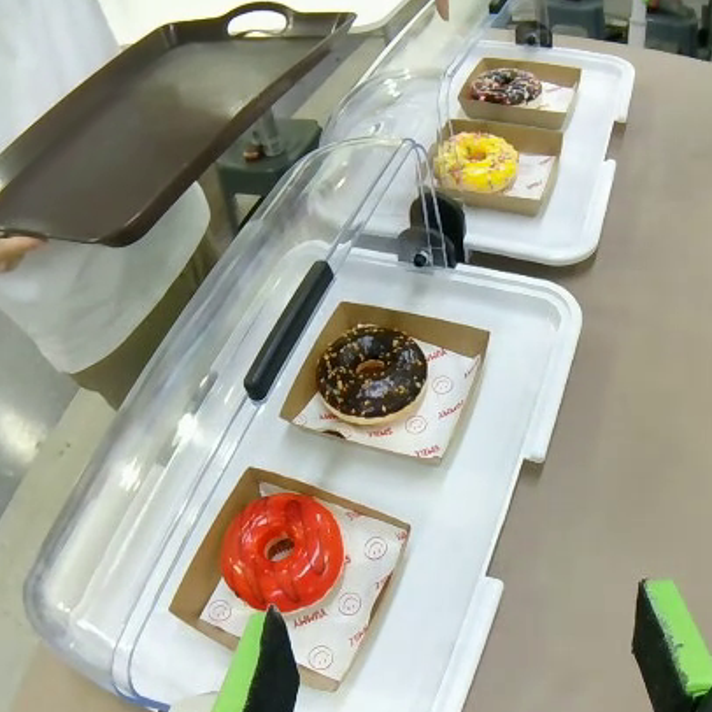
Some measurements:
To place the dark serving tray at column 93, row 174 at the yellow sprinkled donut at column 479, row 162, the robot would have to move it horizontally to the right in the image.
Left/right direction to push the dark serving tray at column 93, row 174 to the red glazed donut at column 291, row 583: right.
Given the location of the red glazed donut at column 291, row 583, the move that brings the chocolate donut at column 374, row 367 there in camera terms is 5.4 cm left, 15.8 cm down and 9.7 cm back.
The way the dark serving tray at column 93, row 174 must go, vertically in the frame, to land at the chocolate donut at column 374, row 367 is down.
the on-screen vertical direction for getting the yellow sprinkled donut at column 479, row 162 to the chocolate donut at column 374, row 367 is down
